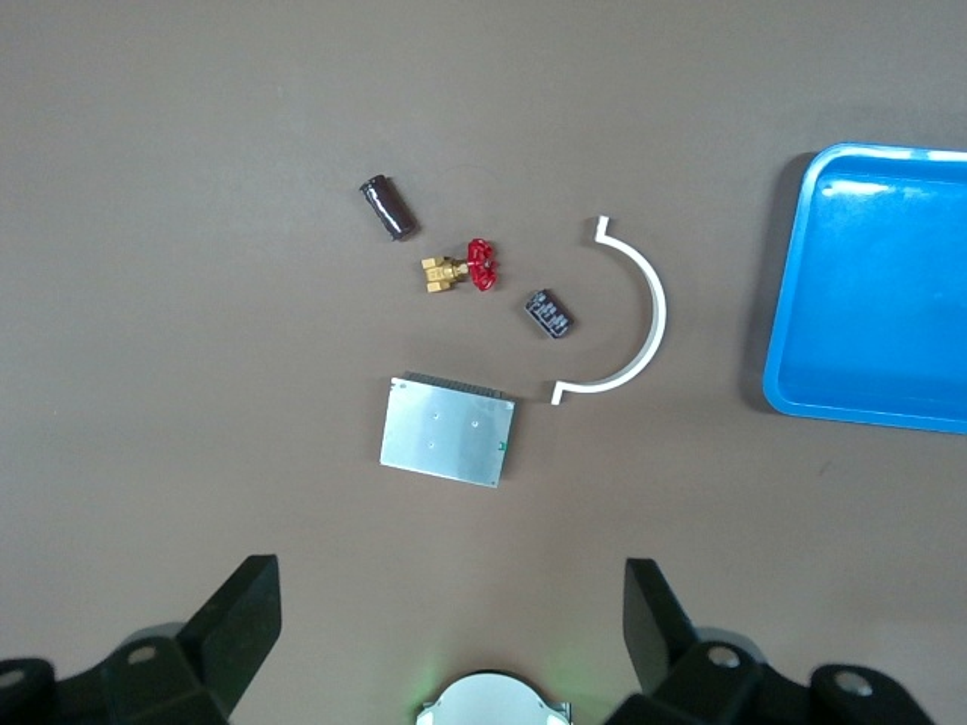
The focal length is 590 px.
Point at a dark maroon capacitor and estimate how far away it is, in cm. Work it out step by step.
Pixel: (378, 189)
Edges: (370, 178), (407, 234)
Span in the image = sqrt((407 - 370)**2 + (234 - 178)**2) = 67 px
Real span ~ 6.4 cm
Depth = focal length * real span / span in the image = 590 * 6.4 / 67 = 56.4 cm
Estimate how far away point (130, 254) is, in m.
0.636
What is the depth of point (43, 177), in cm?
62.4
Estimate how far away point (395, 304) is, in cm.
62.7
